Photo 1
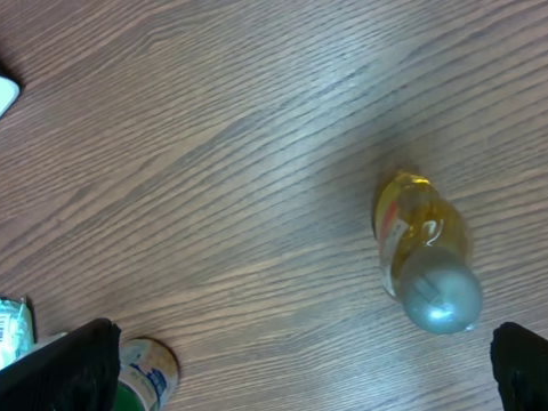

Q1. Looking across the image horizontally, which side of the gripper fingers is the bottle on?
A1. right

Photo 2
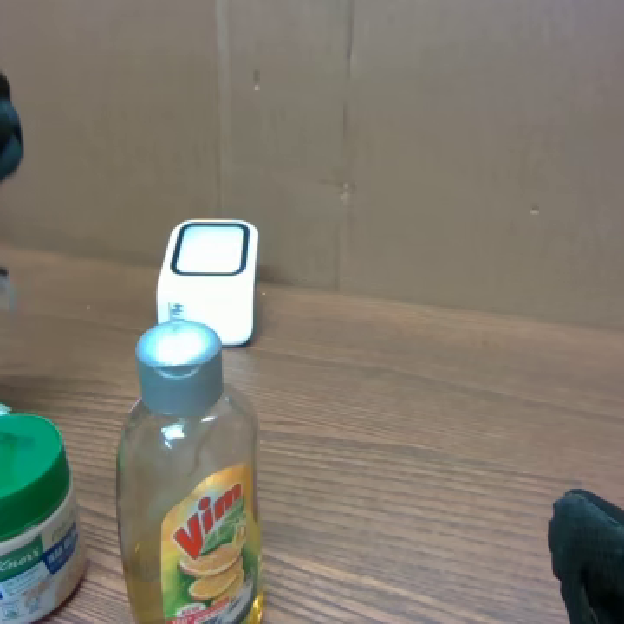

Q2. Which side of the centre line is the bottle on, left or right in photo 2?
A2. left

